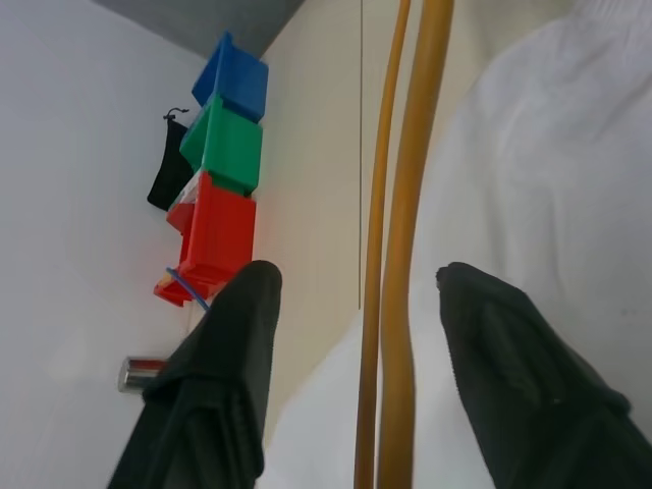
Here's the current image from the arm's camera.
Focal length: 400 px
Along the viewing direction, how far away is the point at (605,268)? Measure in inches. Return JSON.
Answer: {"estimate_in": 5.9}
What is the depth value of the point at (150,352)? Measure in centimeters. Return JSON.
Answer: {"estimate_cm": 58.4}
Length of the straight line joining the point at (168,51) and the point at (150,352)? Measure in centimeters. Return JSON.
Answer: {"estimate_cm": 57.6}
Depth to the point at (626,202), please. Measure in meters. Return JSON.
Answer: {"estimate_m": 0.151}
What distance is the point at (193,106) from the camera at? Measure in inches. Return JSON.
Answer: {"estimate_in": 30.2}
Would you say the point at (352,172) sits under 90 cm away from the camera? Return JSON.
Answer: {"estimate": true}
